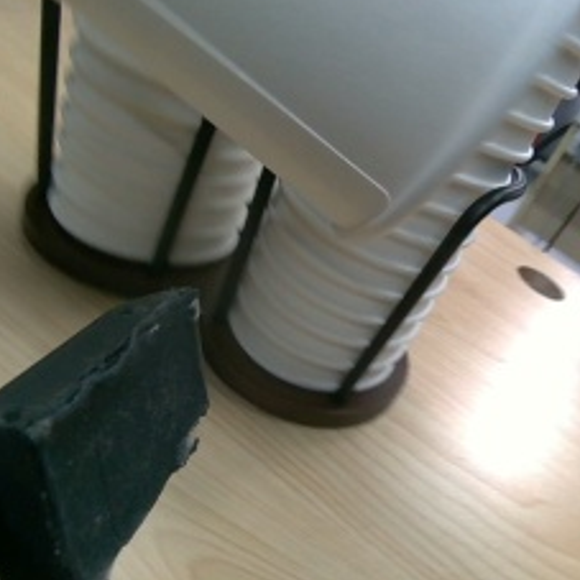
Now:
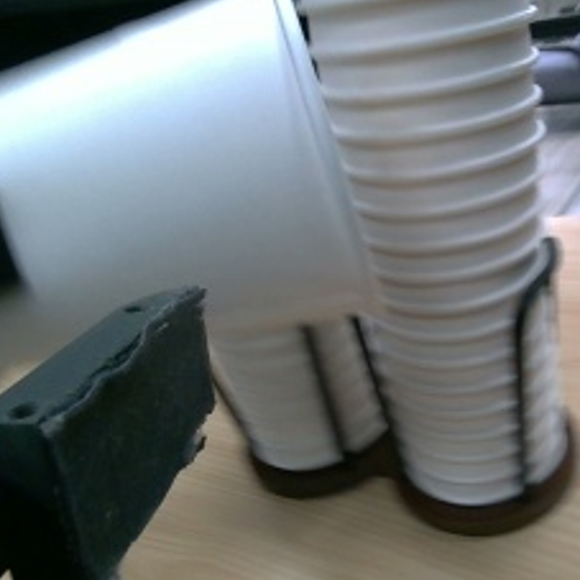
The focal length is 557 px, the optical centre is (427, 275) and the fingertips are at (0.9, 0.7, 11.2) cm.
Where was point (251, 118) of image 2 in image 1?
out of view
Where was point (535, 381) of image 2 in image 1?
[415, 315]
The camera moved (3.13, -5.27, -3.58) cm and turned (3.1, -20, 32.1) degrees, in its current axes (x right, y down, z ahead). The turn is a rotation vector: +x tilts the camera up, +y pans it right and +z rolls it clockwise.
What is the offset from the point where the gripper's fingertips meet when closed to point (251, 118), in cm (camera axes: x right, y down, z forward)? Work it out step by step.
In image 1: out of view, so can't triangulate
Depth ~ 10.8 cm
Right of the camera = (x - centre x) * depth / focal length = (251 - 427) * 10.8 / 557 = -3.4 cm
Down from the camera = (y - centre y) * depth / focal length = (118 - 275) * 10.8 / 557 = -3.0 cm
Offset = (right, down, depth) - fingertips = (-3.4, -3.0, 10.8) - (0.9, 0.7, 11.2) = (-4.3, -3.7, -0.4) cm
Would closing now pinch that exact spot? no
